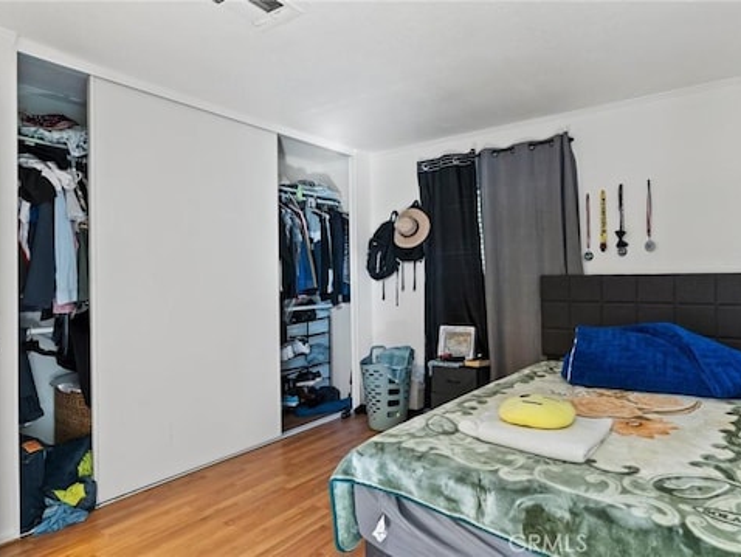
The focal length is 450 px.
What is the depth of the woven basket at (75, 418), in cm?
266.6
